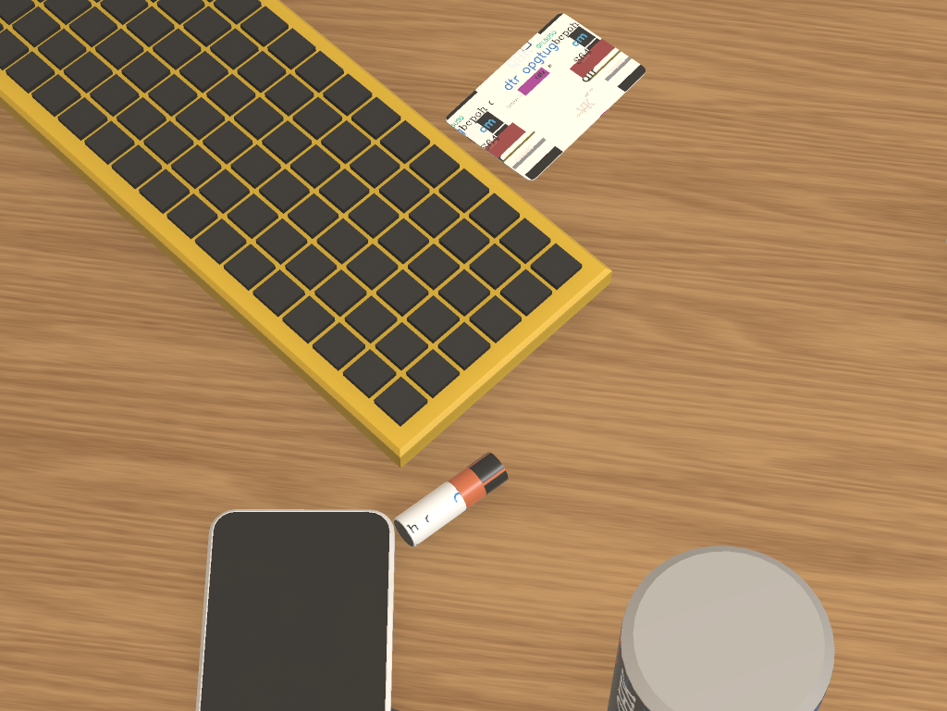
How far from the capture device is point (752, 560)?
0.71 metres

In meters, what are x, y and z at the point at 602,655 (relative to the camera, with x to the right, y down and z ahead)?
(0.052, 0.120, 0.809)

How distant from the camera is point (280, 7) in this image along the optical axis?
3.141ft

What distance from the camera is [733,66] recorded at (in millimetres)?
958

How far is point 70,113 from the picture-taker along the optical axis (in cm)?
92.3

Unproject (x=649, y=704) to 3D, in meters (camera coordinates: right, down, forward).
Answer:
(0.060, 0.119, 0.686)

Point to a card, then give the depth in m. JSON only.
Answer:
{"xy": [546, 96], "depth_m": 0.948}

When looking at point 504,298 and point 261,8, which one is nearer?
point 504,298

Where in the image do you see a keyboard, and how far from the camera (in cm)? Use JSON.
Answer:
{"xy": [300, 199], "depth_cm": 90.1}

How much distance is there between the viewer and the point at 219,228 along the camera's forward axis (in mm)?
891

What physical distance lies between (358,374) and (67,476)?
0.425 feet

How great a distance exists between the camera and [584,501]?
843 millimetres

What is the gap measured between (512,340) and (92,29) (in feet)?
0.85

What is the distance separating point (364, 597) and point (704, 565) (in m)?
0.16

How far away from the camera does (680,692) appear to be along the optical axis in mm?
685

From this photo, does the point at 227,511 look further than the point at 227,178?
No

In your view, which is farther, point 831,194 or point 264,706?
point 831,194

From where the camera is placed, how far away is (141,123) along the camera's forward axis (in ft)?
3.02

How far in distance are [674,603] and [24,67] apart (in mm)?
426
